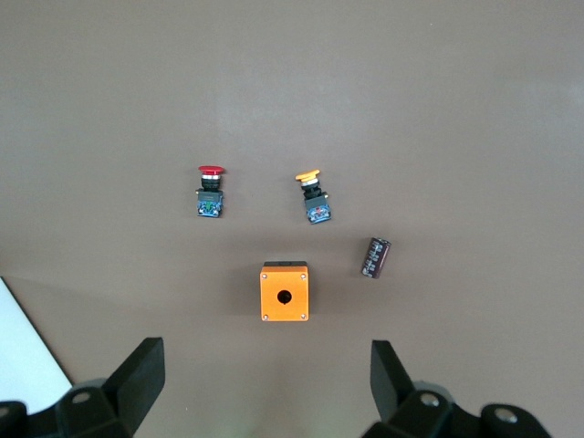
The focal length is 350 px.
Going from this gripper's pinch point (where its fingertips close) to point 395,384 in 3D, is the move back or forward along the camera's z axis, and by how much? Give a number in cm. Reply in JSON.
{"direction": "back", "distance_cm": 4.9}

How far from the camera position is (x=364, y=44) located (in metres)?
0.532

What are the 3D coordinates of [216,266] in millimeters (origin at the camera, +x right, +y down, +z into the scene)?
(-130, 78, 592)

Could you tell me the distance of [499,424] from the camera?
0.093 metres

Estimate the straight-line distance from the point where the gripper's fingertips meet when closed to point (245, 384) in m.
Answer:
0.523

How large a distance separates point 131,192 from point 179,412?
1.329ft

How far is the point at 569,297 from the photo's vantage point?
23.35 inches

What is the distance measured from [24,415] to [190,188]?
0.488 meters

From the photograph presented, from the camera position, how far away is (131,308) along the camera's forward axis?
0.605 meters

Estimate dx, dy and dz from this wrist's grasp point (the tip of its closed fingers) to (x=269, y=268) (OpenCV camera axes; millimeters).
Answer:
(-28, 15, 386)

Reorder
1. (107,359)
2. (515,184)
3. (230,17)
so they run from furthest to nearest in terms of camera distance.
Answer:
(107,359), (515,184), (230,17)

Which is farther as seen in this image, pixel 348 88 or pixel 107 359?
pixel 107 359

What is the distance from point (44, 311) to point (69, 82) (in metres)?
0.388

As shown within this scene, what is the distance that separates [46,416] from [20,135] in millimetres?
617

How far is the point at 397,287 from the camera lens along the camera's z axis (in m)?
0.594

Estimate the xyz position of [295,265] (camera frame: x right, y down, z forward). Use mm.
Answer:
(1, 71, 565)

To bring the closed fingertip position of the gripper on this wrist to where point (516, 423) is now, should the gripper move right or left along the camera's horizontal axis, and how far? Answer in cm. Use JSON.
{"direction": "right", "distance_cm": 7.0}

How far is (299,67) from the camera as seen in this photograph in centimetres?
53.9

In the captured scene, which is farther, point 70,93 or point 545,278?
point 545,278

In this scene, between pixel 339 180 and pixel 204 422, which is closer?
pixel 339 180

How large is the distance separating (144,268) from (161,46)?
1.170ft

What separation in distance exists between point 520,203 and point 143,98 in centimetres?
62.6

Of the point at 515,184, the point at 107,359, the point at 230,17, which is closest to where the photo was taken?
the point at 230,17

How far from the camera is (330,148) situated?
0.558 meters

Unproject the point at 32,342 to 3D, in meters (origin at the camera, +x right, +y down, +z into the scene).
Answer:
(-0.450, 0.210, 0.601)

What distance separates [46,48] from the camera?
21.22 inches

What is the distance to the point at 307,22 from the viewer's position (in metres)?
0.528
